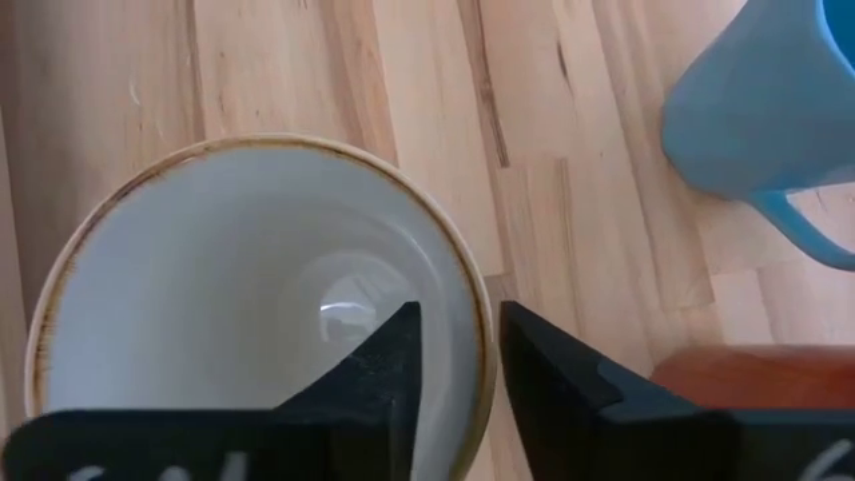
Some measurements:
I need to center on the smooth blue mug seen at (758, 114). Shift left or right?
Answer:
right
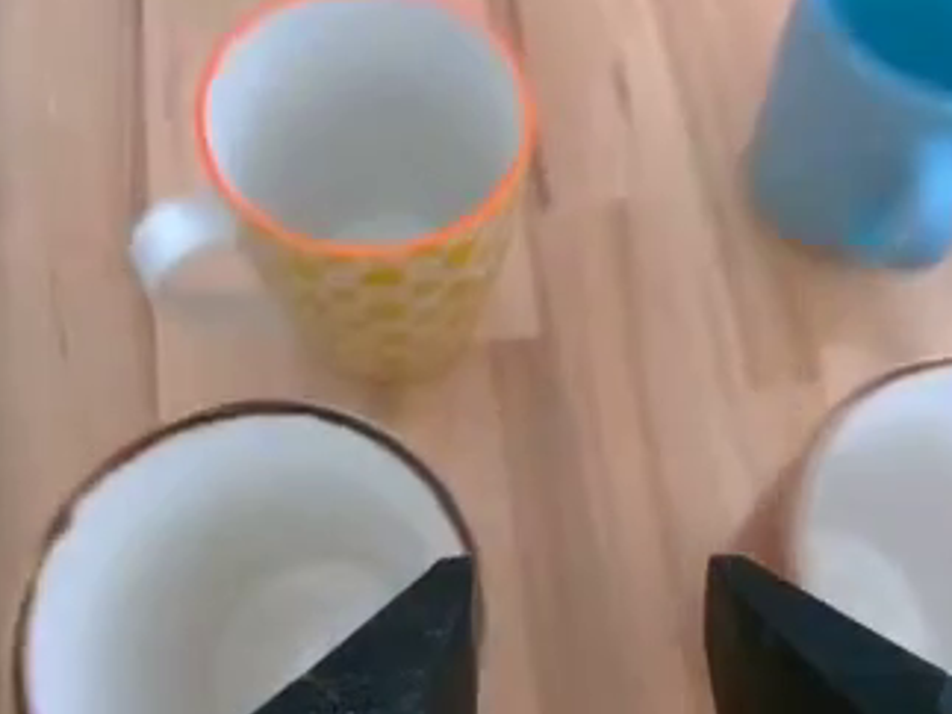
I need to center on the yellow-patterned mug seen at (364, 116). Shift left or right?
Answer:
left
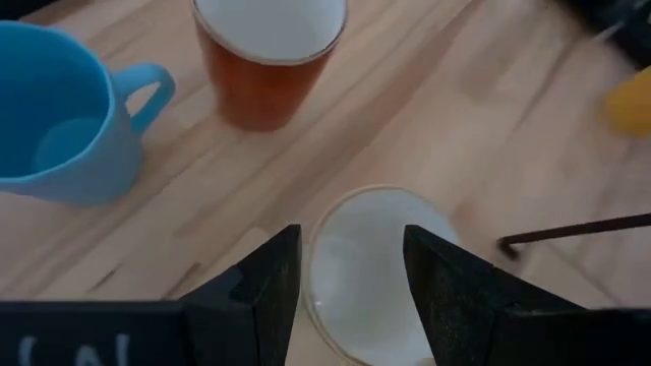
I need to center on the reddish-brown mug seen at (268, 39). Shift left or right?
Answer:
left
